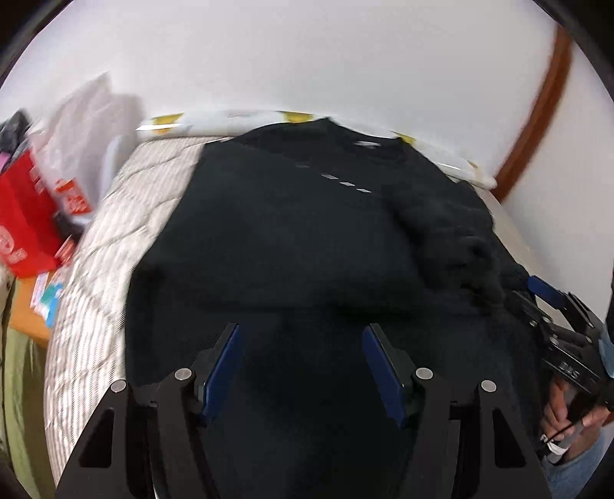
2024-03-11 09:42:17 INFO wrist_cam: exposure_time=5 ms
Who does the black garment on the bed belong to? The photo can't tell me that.
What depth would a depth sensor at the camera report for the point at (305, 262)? 0.221 m
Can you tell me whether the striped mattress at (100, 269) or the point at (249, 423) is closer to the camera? the point at (249, 423)
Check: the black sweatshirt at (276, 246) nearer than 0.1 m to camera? no
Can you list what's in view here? A black garment on a pale textured surface, a red bag, a white plastic bag, blue-tipped gripper jaws, and a person's hand by a second gripper at the right.
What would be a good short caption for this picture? Gripper over a black garment
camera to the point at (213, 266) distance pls 0.181 m
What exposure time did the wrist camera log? 5 ms
